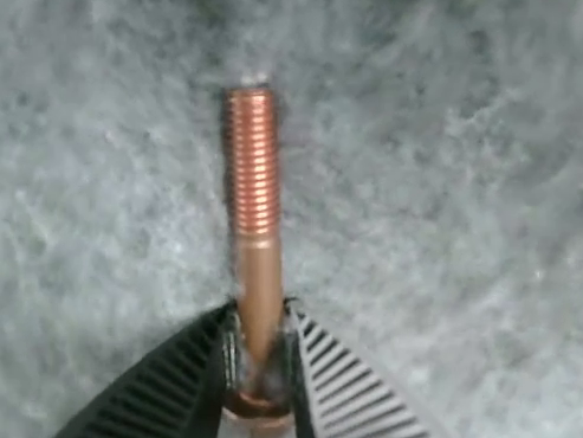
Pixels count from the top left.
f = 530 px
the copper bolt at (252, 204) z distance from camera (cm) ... 10
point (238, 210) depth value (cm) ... 10
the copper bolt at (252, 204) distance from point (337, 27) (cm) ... 3
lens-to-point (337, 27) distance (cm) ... 9
